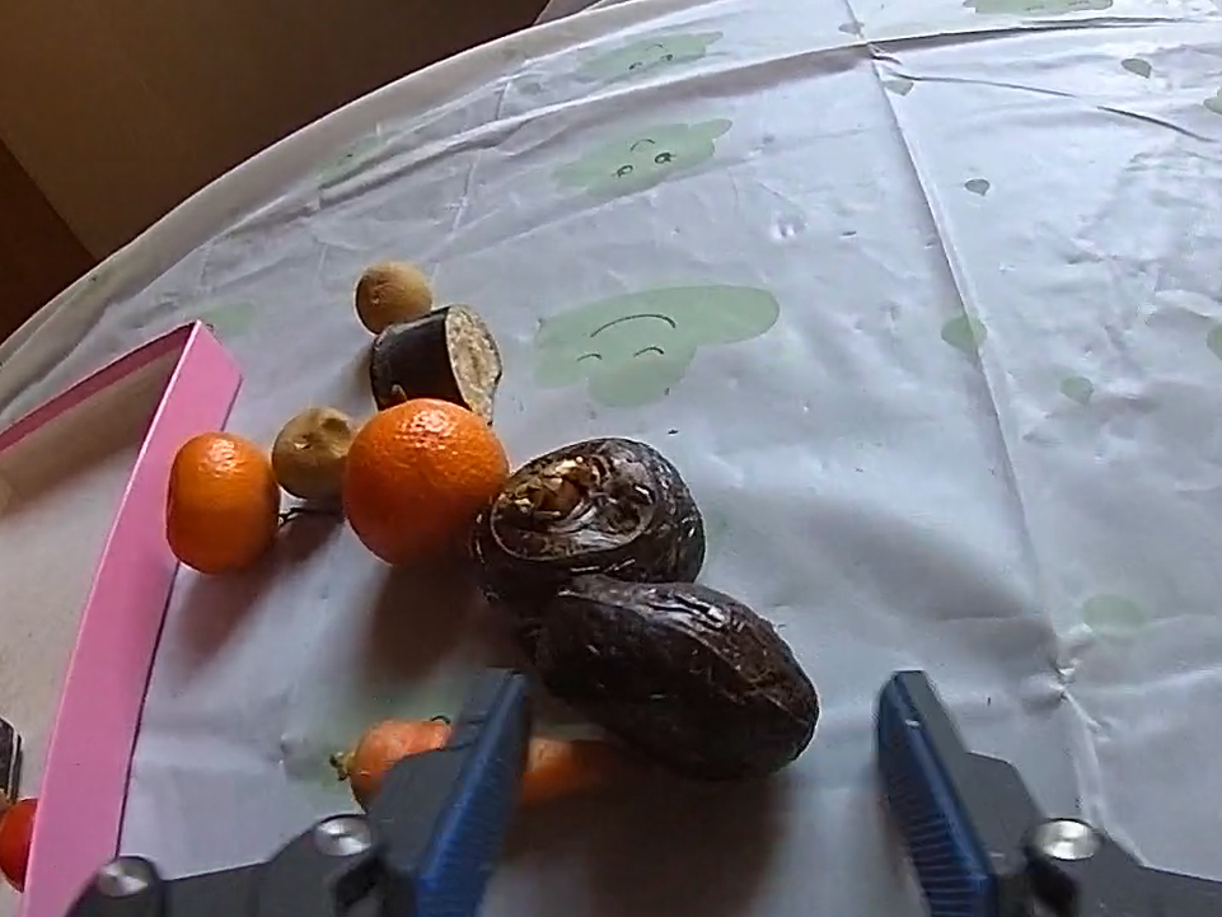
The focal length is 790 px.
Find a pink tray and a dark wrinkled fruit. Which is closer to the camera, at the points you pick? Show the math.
Pink tray: pixel (46, 570), depth ≈ 23.4 cm
Dark wrinkled fruit: pixel (682, 673), depth ≈ 10.8 cm
Comparison: 10.8 < 23.4
Closer to the camera: dark wrinkled fruit
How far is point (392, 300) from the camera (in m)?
0.23
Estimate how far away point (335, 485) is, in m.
0.20
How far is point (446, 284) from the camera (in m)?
0.26
